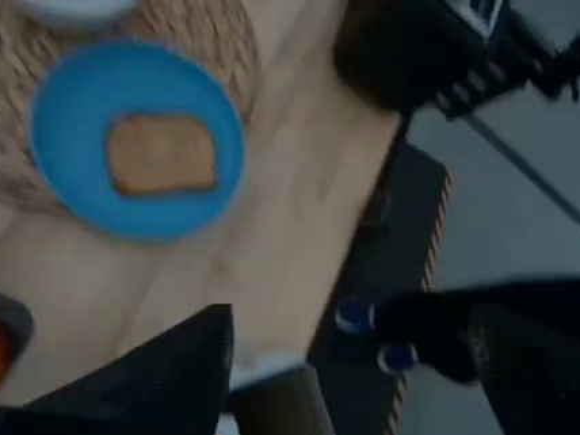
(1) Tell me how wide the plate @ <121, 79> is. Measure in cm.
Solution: 19.8 centimetres
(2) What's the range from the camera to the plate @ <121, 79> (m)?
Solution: 0.442 metres
